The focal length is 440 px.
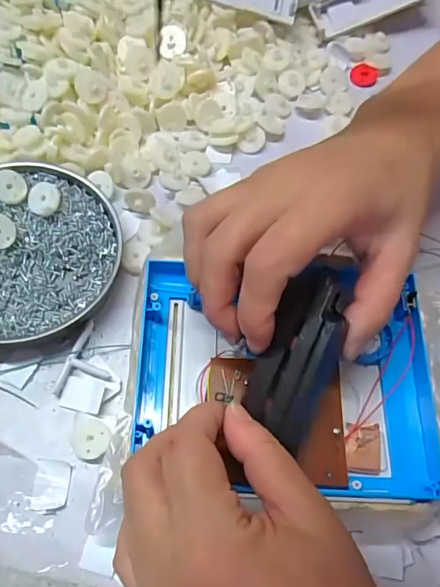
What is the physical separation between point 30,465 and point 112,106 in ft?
0.893

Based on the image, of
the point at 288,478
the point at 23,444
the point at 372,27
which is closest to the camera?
the point at 288,478

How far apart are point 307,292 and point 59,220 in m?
0.193

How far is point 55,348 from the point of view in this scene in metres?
0.284

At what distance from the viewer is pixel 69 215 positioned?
12.46 inches

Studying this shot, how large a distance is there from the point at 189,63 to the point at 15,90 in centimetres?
13.4

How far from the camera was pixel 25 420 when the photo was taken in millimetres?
259

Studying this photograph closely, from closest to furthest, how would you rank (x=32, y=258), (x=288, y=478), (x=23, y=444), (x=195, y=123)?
(x=288, y=478) → (x=23, y=444) → (x=32, y=258) → (x=195, y=123)

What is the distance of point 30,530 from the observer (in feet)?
0.740

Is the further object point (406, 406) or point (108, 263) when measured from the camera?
point (108, 263)

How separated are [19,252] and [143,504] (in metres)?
0.218

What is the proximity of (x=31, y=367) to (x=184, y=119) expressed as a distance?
231 millimetres

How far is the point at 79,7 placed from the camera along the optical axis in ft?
1.220

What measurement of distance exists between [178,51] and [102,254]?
0.193 meters

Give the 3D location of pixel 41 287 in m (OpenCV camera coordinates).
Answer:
(-0.124, -0.002, 0.300)

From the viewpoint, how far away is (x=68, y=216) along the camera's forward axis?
1.038 ft

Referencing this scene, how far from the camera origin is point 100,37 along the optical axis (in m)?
0.378

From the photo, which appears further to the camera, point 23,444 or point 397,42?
point 397,42

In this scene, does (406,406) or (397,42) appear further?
(397,42)

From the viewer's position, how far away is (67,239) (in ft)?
1.022

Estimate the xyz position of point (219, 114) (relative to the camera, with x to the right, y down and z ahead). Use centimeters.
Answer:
(-0.3, -13.9, 38.1)

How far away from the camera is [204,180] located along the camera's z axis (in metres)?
0.357

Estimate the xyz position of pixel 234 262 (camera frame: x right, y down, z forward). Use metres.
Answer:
(0.005, -0.012, 0.205)
